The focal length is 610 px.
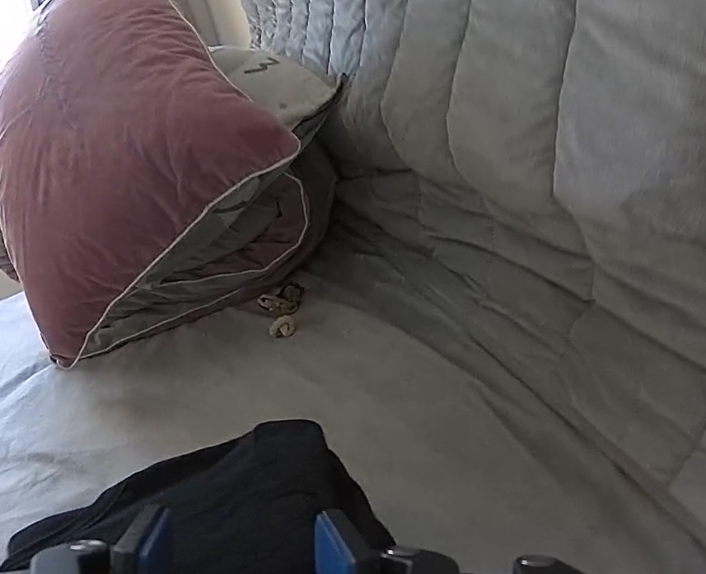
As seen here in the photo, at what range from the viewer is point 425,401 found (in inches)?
18.95

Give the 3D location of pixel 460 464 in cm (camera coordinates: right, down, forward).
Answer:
(7.6, 11.8, 40.2)

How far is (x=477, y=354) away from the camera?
51.6 centimetres

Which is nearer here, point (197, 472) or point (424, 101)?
point (197, 472)

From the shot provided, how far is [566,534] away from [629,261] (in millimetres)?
164

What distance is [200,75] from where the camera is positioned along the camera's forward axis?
62.0cm

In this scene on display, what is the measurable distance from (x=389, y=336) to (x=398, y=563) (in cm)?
51.4

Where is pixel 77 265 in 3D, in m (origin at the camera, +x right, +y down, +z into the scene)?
(-0.304, -0.029, 0.632)

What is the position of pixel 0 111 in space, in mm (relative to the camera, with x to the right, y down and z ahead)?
(-481, -266, 738)

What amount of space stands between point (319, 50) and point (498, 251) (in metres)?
0.522

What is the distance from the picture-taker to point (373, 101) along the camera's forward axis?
639mm

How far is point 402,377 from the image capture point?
1.715ft

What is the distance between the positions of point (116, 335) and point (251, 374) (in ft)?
0.977

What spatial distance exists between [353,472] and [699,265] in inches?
10.79

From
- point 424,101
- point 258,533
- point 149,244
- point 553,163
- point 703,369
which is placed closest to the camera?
point 258,533

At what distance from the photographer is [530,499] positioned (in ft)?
1.159

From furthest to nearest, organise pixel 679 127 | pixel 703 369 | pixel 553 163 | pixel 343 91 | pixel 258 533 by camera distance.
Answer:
pixel 343 91 → pixel 553 163 → pixel 703 369 → pixel 679 127 → pixel 258 533

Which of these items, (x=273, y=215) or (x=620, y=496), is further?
(x=273, y=215)

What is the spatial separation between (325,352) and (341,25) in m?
0.466

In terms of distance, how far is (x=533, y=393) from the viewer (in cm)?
43.9

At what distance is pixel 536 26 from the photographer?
38.9cm

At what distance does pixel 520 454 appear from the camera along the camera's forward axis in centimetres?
39.3
